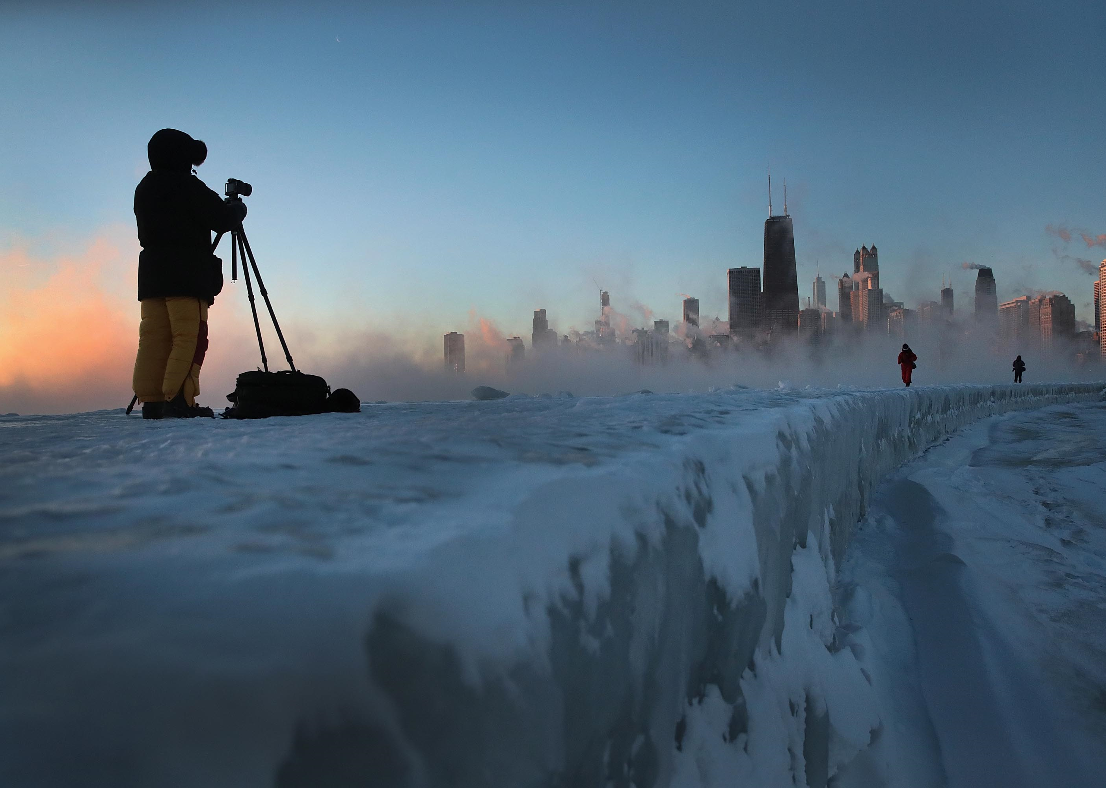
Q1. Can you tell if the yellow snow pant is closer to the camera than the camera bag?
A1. no

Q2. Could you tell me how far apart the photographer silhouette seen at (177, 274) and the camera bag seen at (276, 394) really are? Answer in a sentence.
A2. The distance is about 1.20 m.

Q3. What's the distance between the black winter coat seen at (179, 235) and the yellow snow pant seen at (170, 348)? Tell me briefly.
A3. Roughly 0.72 m in a straight line.

